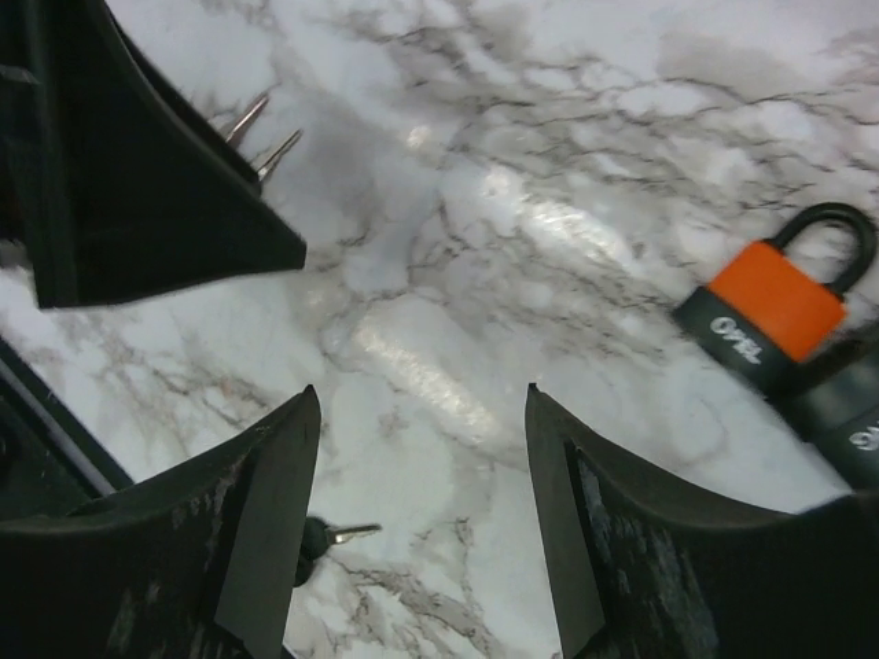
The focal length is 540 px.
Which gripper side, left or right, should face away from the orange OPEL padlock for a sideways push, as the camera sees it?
Left
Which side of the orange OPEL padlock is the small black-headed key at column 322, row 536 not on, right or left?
Right
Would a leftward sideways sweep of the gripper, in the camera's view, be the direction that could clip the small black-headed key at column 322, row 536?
Yes
